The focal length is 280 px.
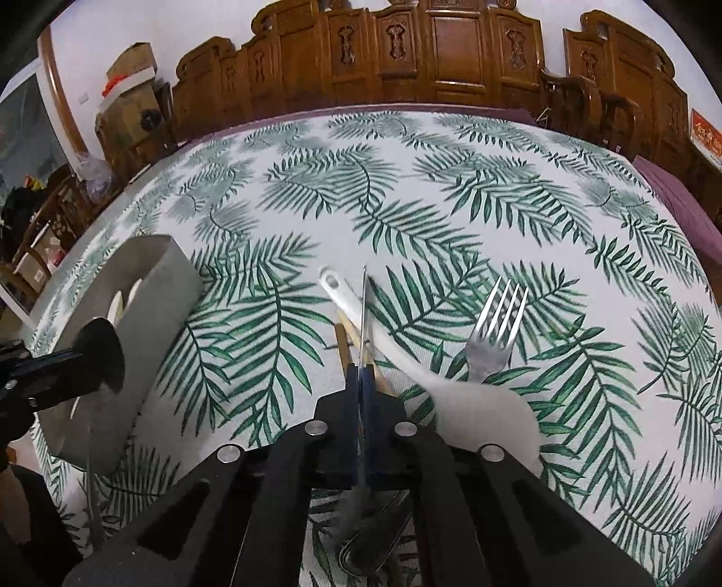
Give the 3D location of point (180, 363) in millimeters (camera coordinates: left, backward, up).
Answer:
(134, -175, -44)

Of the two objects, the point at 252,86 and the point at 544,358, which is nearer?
the point at 544,358

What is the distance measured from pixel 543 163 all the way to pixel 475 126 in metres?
0.156

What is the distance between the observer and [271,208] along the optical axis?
0.278 m

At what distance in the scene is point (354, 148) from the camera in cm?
34.2

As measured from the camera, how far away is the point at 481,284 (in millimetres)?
176

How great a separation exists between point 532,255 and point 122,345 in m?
0.309

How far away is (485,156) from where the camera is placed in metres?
0.293

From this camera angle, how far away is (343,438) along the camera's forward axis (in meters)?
0.078

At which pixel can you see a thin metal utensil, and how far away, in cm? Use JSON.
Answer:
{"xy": [363, 312], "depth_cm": 17.2}

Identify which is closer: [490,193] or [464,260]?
[464,260]

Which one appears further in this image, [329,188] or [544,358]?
[329,188]

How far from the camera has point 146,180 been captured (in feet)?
1.905

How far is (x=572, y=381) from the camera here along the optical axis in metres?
0.123

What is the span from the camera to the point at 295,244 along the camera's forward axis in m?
0.231

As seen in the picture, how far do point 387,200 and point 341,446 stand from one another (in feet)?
0.745

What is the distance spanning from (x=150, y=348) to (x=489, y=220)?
0.962 ft

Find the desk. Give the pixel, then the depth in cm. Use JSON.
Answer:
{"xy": [451, 181], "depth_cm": 26.0}

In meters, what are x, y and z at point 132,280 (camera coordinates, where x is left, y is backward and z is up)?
(0.251, -0.231, 0.027)
